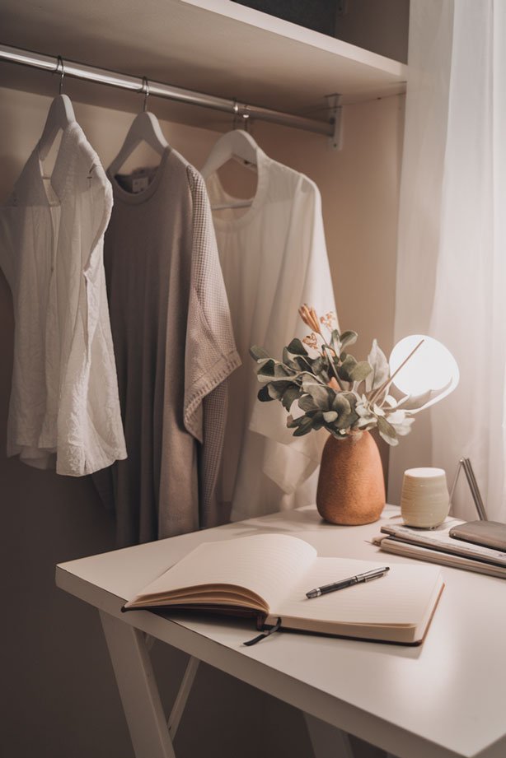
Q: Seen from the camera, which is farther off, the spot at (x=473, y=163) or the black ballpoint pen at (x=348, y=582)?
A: The spot at (x=473, y=163), by depth.
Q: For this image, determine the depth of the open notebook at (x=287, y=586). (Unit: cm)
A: About 119.8 centimeters from the camera.
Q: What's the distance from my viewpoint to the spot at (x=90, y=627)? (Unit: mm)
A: 1739 millimeters or so.
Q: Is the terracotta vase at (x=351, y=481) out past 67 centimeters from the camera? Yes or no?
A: yes
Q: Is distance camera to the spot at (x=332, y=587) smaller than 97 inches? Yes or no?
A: yes
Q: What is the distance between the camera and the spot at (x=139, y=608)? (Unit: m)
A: The depth is 1.183 meters.
